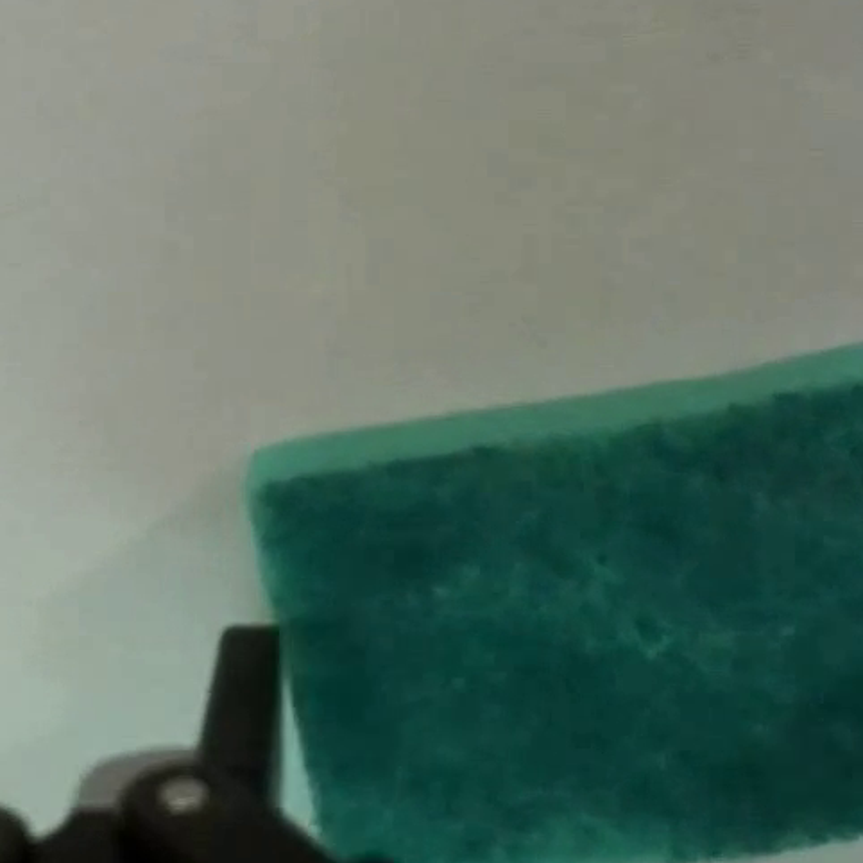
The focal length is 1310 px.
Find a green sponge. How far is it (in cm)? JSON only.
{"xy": [611, 586], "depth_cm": 15.7}
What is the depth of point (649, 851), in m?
0.167
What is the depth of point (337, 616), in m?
0.158
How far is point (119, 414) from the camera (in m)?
0.173
